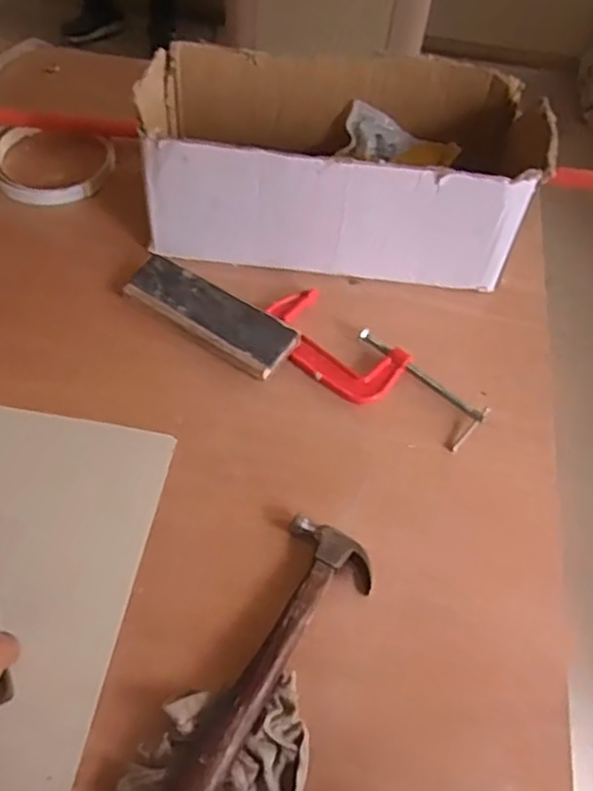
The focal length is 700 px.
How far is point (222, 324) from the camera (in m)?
0.821
